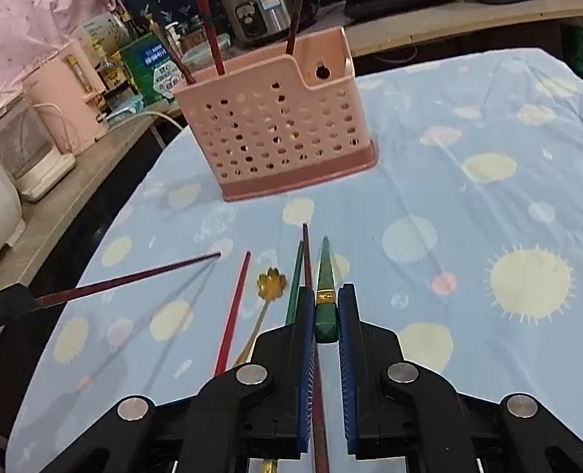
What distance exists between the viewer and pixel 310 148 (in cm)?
39.4

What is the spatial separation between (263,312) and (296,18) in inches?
10.23

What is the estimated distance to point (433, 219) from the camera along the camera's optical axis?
31.0 centimetres

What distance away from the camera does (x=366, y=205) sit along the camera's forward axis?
1.168 ft

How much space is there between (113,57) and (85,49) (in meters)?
0.111

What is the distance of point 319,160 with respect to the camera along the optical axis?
1.327 feet

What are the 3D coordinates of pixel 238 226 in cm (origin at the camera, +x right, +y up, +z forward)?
(-5.6, 1.0, 40.7)

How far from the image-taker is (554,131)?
1.071 feet

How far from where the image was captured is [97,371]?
0.327 m

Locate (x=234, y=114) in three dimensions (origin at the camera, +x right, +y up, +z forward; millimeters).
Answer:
(-59, 122, 375)

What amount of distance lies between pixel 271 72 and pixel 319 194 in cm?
13.2

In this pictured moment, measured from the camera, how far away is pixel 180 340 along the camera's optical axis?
0.322 metres

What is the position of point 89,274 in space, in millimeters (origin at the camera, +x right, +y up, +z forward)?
(-270, -54, 461)

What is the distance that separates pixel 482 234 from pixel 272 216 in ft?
0.683

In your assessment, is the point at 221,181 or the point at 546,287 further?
the point at 221,181

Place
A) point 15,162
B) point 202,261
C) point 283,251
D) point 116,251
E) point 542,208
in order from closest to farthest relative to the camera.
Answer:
point 542,208 → point 283,251 → point 202,261 → point 116,251 → point 15,162

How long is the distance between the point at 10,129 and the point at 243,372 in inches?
39.97

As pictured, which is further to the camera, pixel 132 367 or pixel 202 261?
pixel 202 261

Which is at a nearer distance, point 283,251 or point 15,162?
point 283,251

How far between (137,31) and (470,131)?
122.9 cm

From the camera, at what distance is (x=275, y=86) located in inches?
13.94

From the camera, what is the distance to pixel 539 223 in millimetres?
259

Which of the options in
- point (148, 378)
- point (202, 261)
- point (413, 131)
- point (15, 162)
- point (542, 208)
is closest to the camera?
point (542, 208)
